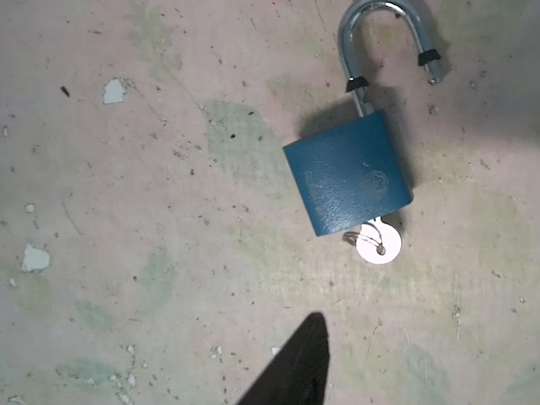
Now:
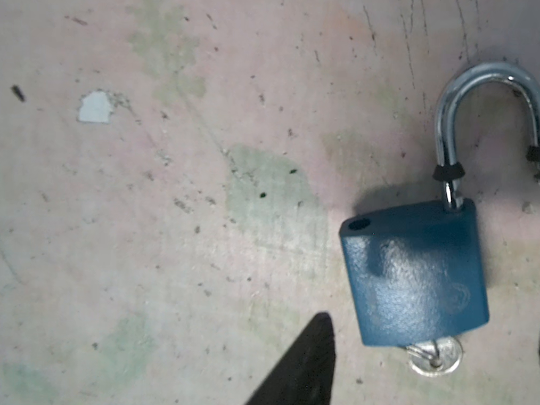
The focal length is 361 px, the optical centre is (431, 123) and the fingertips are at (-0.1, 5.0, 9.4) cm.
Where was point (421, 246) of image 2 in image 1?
[340, 145]
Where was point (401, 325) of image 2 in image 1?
[339, 212]
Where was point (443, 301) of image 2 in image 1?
[367, 187]
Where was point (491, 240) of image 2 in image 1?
[410, 143]
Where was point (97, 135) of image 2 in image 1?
[117, 112]
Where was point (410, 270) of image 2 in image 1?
[335, 165]
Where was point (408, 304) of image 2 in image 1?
[339, 192]
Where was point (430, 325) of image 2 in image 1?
[360, 207]
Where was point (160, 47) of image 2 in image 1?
[148, 39]
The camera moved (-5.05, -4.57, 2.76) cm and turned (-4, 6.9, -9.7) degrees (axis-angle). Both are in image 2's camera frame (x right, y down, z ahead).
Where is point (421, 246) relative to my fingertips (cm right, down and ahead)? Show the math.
Match in image 1: (340, 145)
Lens distortion: small
With the camera's turn undone = (340, 145) rotated by (4, -6.9, 9.7) degrees = (292, 100)
Disparity in y = 100 − 246 = -146 px
Pixels from centre = 100 − 123 = -23 px
Depth = (focal length × move down − pixels from centre × move ahead) ÷ disparity = (361 × (-4.57) − (-23) × 2.76) ÷ (-146) = (-1649.77 − (-63.48)) ÷ (-146) = -1586.29 ÷ (-146) = 10.9 cm
Right of the camera ≈ -0.3 cm
Down from the camera ≈ 3.5 cm
From the fingertips = (right, down, depth) − fingertips = (-0.3, 3.5, 10.9) − (-0.1, 5.0, 9.4) = (-0.2, -1.5, 1.5) cm
Between the fingers? no
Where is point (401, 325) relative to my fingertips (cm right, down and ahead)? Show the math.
Match in image 1: (339, 212)
Lens distortion: small
With the camera's turn undone = (339, 212) rotated by (4, -6.9, 9.7) degrees = (281, 168)
Disparity in y = 168 − 325 = -157 px
Pixels from centre = 168 − 123 = 45 px
Depth = (focal length × move down − pixels from centre × move ahead) ÷ disparity = (361 × (-4.57) − 45 × 2.76) ÷ (-157) = (-1649.77 − 124.2) ÷ (-157) = -1773.97 ÷ (-157) = 11.3 cm
Right of the camera ≈ -0.9 cm
Down from the camera ≈ 5.9 cm
From the fingertips = (right, down, depth) − fingertips = (-0.9, 5.9, 11.3) − (-0.1, 5.0, 9.4) = (-0.8, 0.9, 1.9) cm
Between the fingers? maybe
